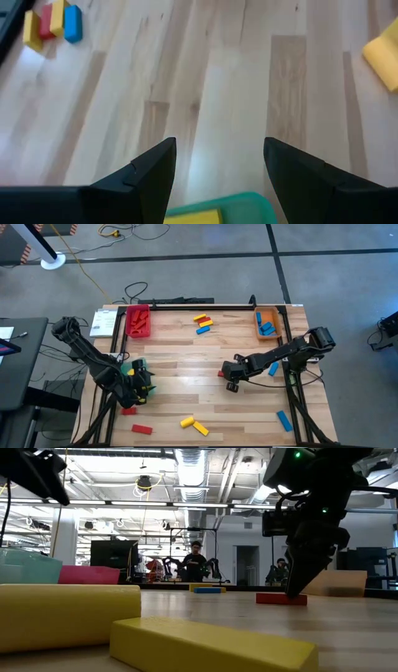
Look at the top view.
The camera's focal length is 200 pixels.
tool tip to the green plastic tray at <249, 200>, in tool frame
Roughly is fine.
Answer:
right by 2 in, then down by 4 in, then forward by 3 in
